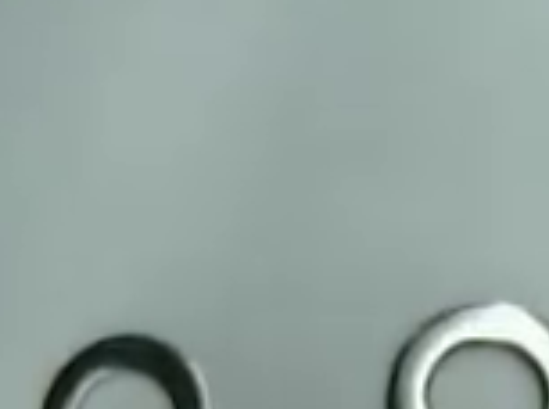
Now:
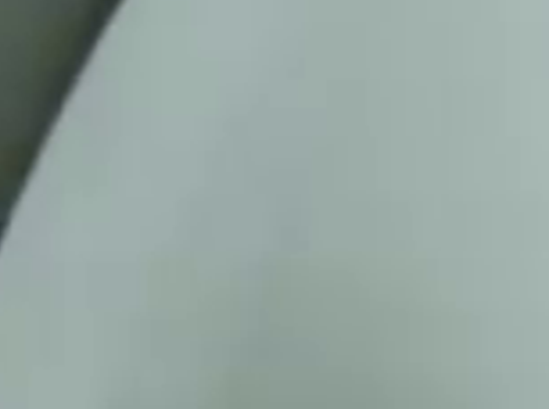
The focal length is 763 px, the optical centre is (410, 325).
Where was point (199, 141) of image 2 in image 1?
out of view
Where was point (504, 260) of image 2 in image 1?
[210, 94]
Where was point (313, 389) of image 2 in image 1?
[49, 209]
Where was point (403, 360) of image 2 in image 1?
[120, 179]
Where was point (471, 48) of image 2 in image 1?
out of view
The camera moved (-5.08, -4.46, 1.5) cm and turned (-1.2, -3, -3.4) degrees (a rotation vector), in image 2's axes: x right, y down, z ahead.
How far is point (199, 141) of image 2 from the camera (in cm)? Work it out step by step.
Match in image 1: out of view, so can't triangulate
Estimated depth ≈ 15.8 cm
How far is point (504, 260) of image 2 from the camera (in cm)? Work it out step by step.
Match in image 1: (210, 94)
Lens distortion: too large to triangulate
Estimated depth ≈ 14.6 cm
